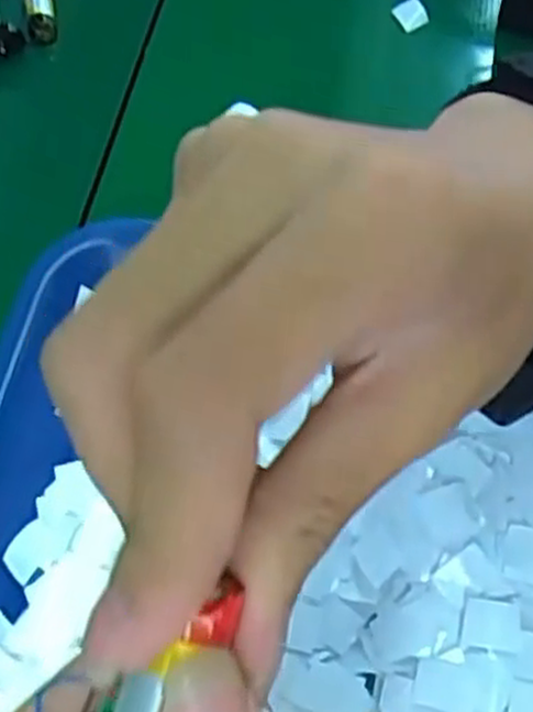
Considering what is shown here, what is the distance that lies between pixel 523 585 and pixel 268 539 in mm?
176

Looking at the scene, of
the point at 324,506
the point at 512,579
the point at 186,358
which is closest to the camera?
the point at 186,358

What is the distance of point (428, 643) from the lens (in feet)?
0.963

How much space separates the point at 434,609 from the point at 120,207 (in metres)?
0.458

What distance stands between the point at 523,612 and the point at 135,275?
8.31 inches

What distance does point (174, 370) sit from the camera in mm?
120

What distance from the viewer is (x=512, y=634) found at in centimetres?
28.5

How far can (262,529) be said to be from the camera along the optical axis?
146 millimetres

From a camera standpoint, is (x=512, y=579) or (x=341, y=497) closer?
(x=341, y=497)

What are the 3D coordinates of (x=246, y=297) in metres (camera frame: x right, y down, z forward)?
(-0.003, -0.009, 0.124)

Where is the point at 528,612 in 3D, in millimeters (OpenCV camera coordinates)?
(89, 87, 287)

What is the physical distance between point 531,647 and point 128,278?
0.213 metres

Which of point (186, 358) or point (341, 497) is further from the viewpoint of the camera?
point (341, 497)

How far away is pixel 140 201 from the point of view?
66.6 cm

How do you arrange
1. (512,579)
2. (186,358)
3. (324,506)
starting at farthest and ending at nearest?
(512,579) > (324,506) > (186,358)

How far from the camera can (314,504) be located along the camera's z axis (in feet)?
0.489

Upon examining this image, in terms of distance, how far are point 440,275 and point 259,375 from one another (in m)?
0.036

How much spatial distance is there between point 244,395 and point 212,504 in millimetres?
17

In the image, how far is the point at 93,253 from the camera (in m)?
0.353

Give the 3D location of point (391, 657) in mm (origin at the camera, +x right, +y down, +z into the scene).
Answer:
(43, 102, 293)

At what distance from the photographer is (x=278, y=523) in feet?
0.482

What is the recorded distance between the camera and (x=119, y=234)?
35.3 centimetres

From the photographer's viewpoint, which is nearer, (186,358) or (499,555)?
(186,358)
